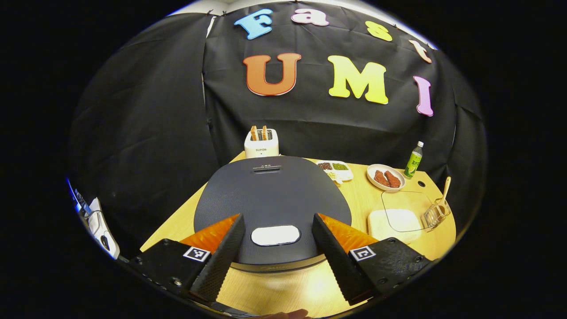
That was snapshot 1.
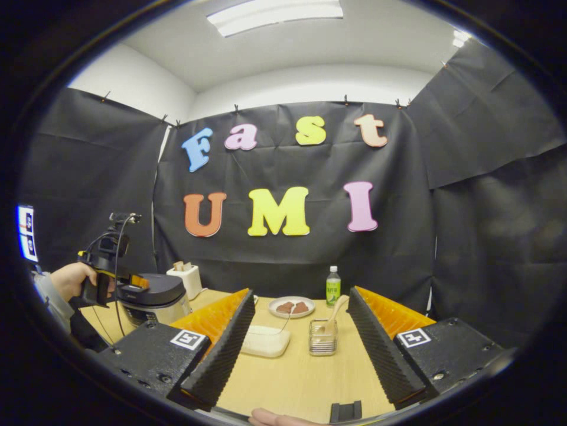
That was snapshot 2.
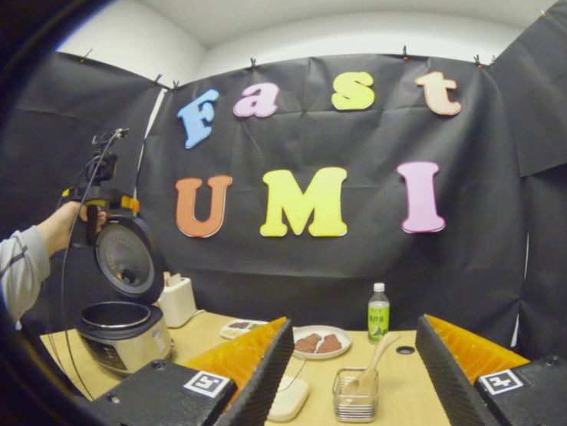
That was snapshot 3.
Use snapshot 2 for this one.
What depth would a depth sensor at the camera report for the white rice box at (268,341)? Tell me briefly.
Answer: 16.3 in from the camera.
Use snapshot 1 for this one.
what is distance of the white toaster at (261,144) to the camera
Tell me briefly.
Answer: Roughly 19.6 in.
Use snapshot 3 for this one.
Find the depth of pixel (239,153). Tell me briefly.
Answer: It's roughly 44.5 in from the lens.
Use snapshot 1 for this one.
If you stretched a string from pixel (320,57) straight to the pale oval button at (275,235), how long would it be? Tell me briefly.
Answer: roughly 34.8 in
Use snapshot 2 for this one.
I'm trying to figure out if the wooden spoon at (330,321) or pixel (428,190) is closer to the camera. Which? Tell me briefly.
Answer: That would be the wooden spoon at (330,321).
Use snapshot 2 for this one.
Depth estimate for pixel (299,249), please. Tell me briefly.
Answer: 41.1 in, roughly.
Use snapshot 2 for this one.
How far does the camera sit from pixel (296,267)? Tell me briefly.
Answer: Maybe 40.5 in.
